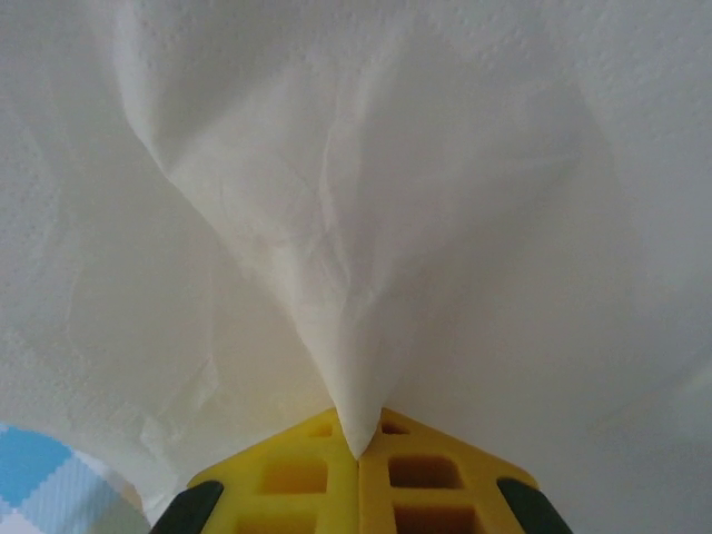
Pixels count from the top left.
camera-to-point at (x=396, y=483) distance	2.8 in.
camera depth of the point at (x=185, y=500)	2.3 in.
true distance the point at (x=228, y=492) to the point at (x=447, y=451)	1.4 in.
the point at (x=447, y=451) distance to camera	2.8 in.
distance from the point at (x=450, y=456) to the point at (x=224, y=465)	1.4 in.
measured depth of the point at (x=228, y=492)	2.4 in.
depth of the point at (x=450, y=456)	2.7 in.
